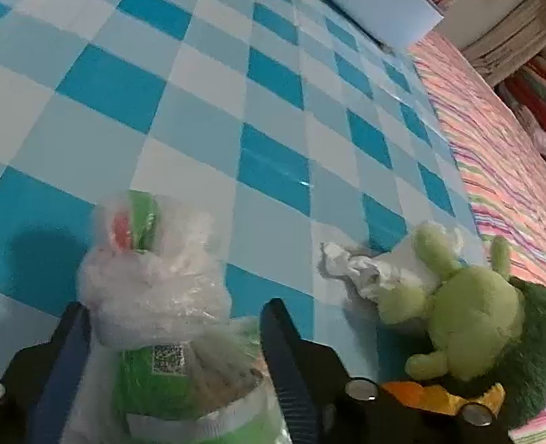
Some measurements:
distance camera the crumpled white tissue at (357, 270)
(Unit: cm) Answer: 24.7 cm
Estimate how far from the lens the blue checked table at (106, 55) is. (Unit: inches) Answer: 8.8 in
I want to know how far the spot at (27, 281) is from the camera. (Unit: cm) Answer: 13.3 cm
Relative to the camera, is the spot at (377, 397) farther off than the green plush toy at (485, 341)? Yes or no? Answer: no
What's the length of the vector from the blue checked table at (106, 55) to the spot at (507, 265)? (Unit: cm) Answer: 28.0 cm
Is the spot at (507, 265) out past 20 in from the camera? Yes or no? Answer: no
